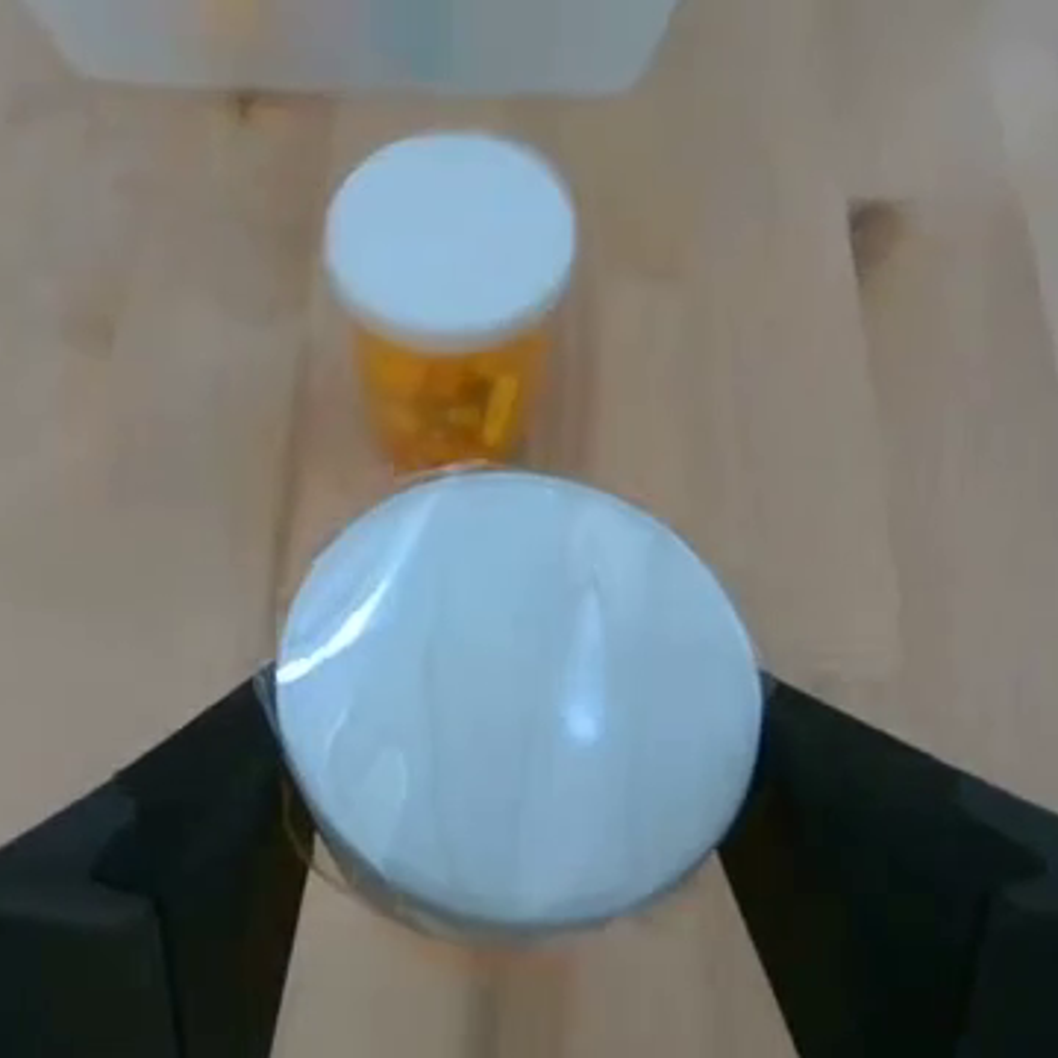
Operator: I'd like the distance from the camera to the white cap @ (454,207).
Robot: 172 millimetres
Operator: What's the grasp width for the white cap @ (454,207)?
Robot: 44 millimetres
